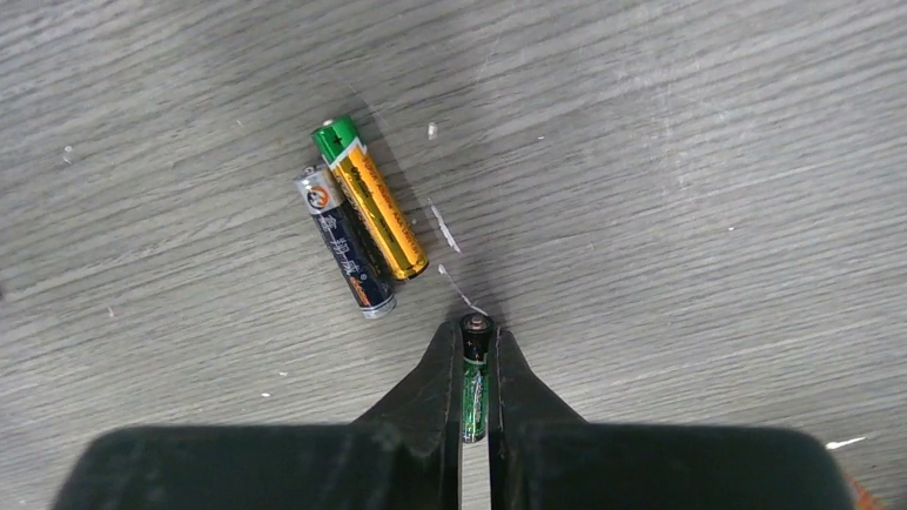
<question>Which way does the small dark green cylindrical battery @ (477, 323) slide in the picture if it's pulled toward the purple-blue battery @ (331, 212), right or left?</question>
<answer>Left</answer>
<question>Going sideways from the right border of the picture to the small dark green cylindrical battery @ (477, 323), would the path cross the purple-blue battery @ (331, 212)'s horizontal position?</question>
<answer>No</answer>
